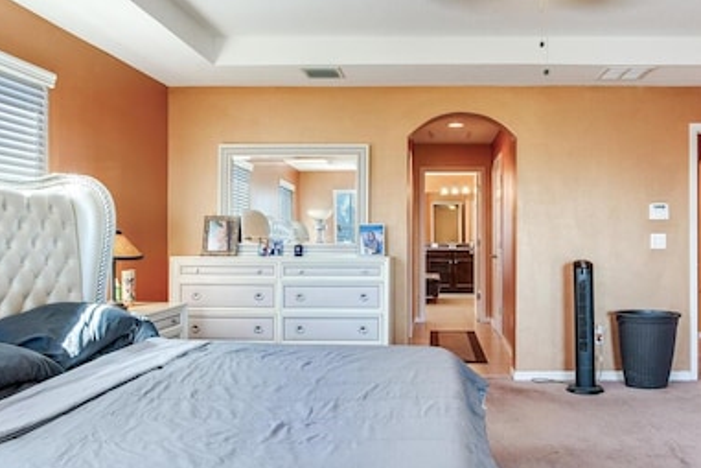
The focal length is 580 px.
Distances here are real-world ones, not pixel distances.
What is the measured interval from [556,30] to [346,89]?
172 centimetres

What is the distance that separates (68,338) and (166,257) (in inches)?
90.5

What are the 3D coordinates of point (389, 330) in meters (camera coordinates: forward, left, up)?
(4.42, -0.31, -0.74)

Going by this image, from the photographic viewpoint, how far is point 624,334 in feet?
13.7

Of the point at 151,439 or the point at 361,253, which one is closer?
the point at 151,439

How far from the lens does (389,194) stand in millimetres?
4718

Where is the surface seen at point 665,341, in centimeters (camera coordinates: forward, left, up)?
(407, -239, -82)

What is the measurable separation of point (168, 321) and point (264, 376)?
1.71 m

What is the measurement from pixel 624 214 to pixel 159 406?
12.7ft

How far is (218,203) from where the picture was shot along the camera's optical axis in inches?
192

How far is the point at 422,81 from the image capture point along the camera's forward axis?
4513 mm

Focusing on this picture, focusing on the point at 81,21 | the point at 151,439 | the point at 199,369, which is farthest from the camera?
the point at 81,21

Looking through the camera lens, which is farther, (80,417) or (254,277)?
(254,277)

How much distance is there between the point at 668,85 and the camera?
4376 mm

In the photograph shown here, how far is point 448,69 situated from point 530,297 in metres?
1.92

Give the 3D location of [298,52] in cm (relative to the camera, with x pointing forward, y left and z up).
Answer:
(418, 34, 128)

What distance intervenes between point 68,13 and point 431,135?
172 inches

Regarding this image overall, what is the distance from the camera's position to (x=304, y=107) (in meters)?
4.79

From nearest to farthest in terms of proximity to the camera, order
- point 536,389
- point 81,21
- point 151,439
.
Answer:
point 151,439 → point 81,21 → point 536,389

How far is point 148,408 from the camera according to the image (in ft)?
6.11

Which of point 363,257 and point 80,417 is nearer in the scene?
point 80,417

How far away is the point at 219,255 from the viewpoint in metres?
4.63

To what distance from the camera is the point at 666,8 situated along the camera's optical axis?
3.33 metres
